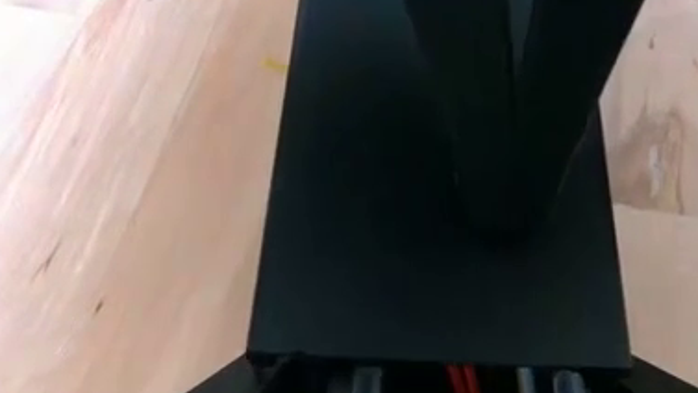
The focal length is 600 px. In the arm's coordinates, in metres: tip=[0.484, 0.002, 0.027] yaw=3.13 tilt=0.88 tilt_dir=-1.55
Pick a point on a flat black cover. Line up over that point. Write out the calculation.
Flat black cover: at (417, 269)
Spot straight below the gripper: (440, 361)
Error right in the picture ≈ -0.003 m
Error up in the picture ≈ 0.005 m
Picture right, in the arm's axes = (cos(yaw), sin(yaw)) = (cos(3.13), sin(3.13)) = (-1.000, 0.012)
Picture up, in the arm's axes = (-sin(yaw), cos(yaw)) = (-0.012, -1.000)
Move = error right · picture right + error up · picture up = -0.003 · (-1.000, 0.012) + 0.005 · (-0.012, -1.000) = (0.003, -0.005) m
New position = tip + move = (0.484, 0.002) + (0.003, -0.005) = (0.487, -0.003) m
Distance to move = √(0.003² + (-0.005)²) = 0.006 m
Lined up before the move (within 0.02 m)? 0.006 < 0.02, so yes
